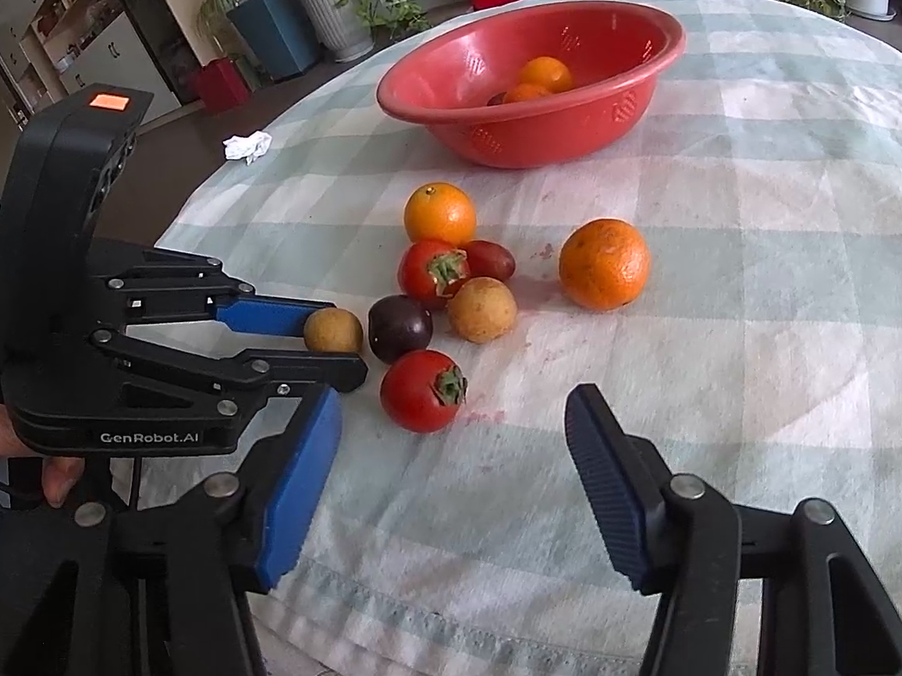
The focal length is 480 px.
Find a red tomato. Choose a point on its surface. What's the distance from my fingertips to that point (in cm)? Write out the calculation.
Where the fingertips would meet: pixel (453, 403), depth ~ 12.9 cm
Red tomato: pixel (424, 386), depth ~ 16.7 cm
Forward = object depth - fingertip depth = 16.7 - 12.9 = 3.8 cm
Right of the fingertips ~ -1.0 cm
Down from the fingertips ~ 0.4 cm
Straight-line distance = sqrt(forward**2 + right**2 + down**2) = sqrt(3.8**2 + (-1.0)**2 + 0.4**2) = 3.9 cm
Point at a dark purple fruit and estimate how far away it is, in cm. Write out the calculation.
Location: (402, 327)
Edges: (368, 339), (428, 312)
Span in the image = sqrt((428 - 368)**2 + (339 - 312)**2) = 66 px
True span ~ 2.8 cm
Distance from the camera = focal length * true span / span in the image = 480 * 2.8 / 66 = 20.4 cm
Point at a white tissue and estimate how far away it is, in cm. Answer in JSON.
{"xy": [242, 146], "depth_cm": 42.4}
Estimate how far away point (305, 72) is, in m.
2.473
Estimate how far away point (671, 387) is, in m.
0.158
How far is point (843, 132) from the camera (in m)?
0.210
